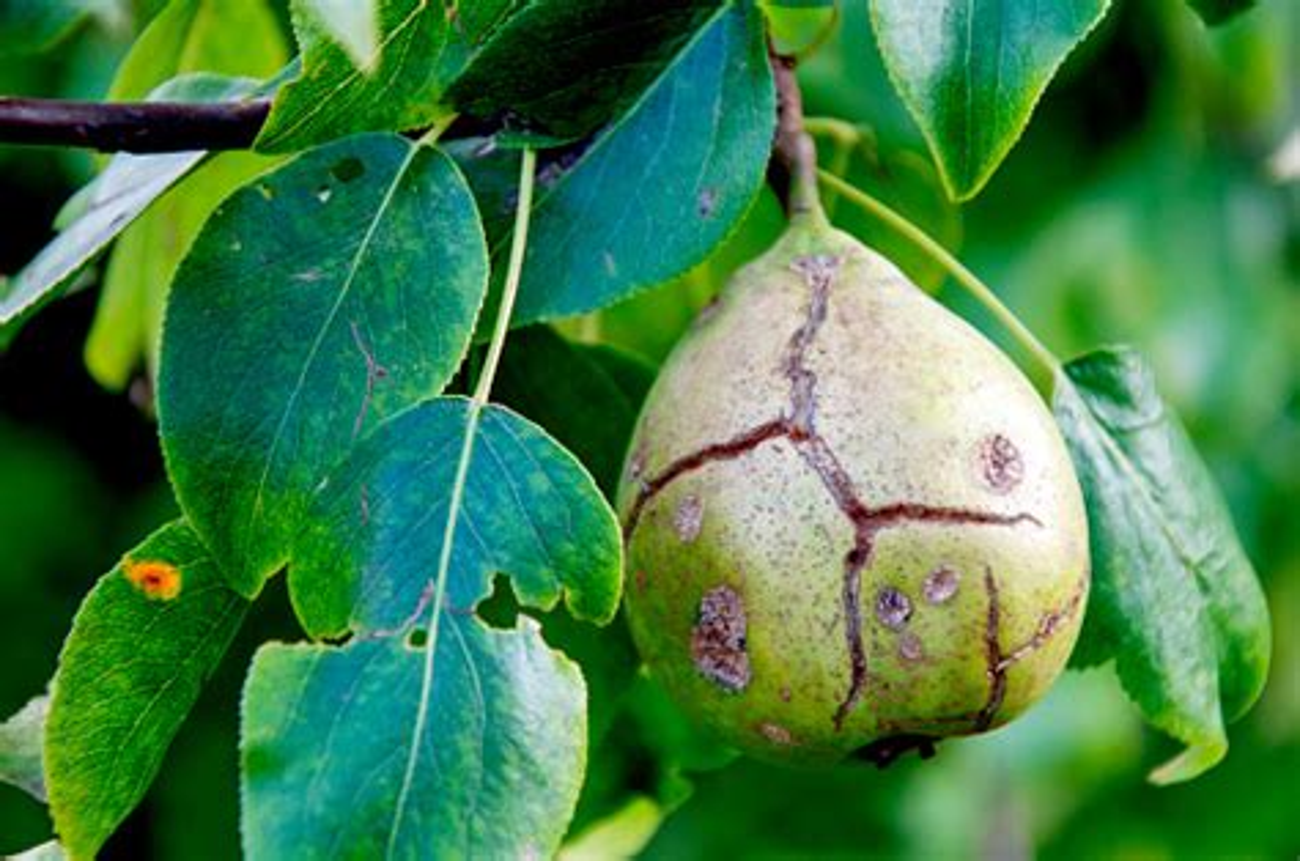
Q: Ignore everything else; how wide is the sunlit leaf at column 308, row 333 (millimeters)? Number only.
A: 38
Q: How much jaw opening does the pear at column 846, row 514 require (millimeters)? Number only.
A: 61
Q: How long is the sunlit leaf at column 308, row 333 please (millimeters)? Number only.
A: 62
